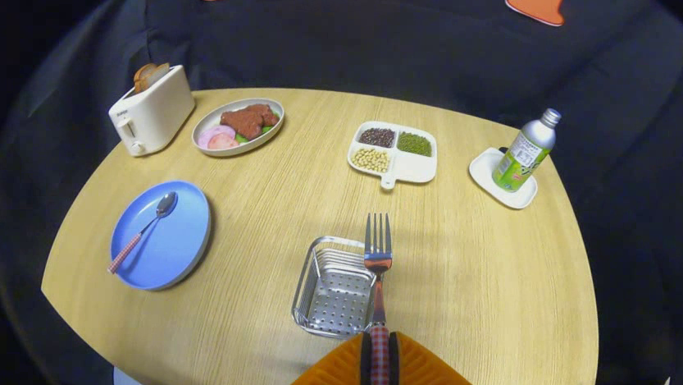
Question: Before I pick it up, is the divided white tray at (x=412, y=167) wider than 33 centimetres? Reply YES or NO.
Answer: NO.

